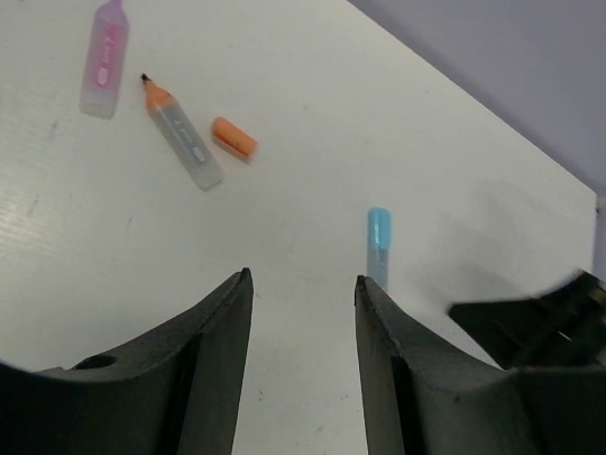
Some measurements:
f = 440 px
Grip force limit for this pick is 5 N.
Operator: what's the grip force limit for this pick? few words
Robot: 5 N
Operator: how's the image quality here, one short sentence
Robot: The image is a bit soft and dim, with the dark part at the right edge blurred.
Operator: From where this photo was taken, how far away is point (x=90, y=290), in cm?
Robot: about 33.4 cm
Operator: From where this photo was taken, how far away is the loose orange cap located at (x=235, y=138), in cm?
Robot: about 38.5 cm
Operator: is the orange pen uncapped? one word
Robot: Yes
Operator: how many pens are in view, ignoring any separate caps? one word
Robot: Three
